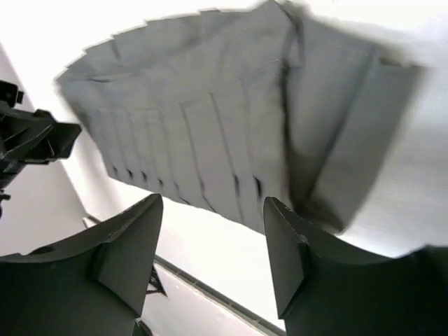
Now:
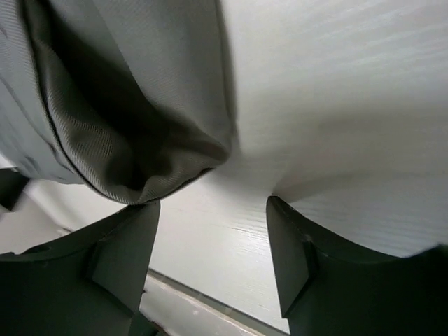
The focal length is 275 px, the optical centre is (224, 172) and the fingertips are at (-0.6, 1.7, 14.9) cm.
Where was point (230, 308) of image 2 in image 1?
[257, 319]
